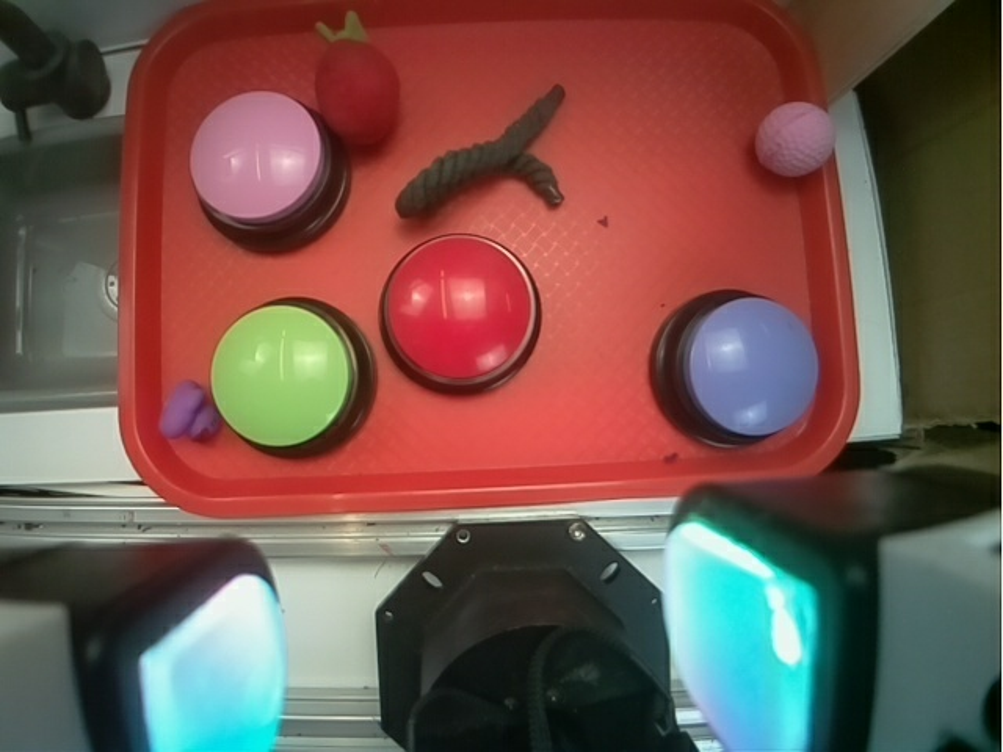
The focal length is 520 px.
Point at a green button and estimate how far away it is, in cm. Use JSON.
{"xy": [284, 376], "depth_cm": 25.2}
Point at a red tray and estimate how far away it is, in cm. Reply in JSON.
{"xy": [674, 82], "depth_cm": 30.4}
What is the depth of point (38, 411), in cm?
29.7
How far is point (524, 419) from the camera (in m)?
0.291
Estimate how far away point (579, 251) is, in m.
0.296
